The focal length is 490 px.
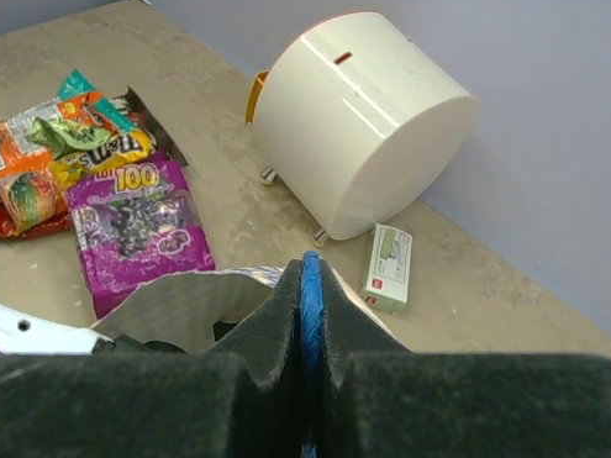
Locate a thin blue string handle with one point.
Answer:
(309,298)

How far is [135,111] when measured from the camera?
70.3cm

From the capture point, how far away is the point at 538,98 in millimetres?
601

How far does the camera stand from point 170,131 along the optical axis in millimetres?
735

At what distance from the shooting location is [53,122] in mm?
505

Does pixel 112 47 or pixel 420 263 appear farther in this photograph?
pixel 112 47

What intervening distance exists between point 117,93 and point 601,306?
0.798 m

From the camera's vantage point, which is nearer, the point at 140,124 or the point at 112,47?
the point at 140,124

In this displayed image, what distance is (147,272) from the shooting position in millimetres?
507

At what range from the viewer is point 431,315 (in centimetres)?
64.3

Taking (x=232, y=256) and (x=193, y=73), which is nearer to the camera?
(x=232, y=256)

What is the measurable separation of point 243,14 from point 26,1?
1.209ft

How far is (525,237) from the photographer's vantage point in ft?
2.332

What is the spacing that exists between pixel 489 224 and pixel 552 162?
5.50 inches

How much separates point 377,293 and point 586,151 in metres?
0.320

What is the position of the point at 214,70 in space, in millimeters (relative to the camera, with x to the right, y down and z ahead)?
(-161, -279, 849)

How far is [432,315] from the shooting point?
0.643m

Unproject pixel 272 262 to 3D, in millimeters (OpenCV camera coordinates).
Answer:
(-43, 43, 634)
